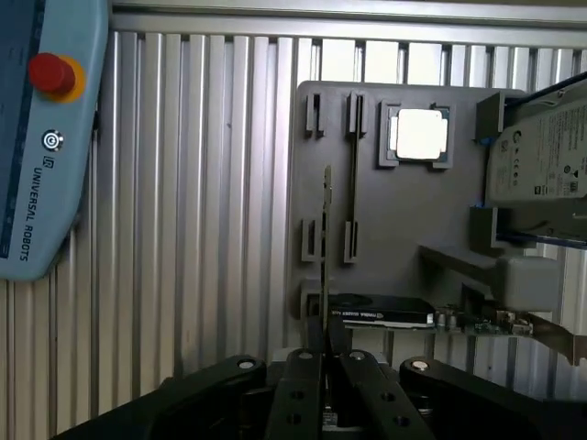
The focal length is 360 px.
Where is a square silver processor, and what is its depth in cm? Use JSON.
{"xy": [418, 132], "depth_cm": 30.9}
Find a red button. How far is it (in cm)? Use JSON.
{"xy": [51, 75], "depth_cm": 26.7}
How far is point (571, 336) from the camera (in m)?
0.214
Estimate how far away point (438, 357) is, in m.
0.342
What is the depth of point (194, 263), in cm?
33.5
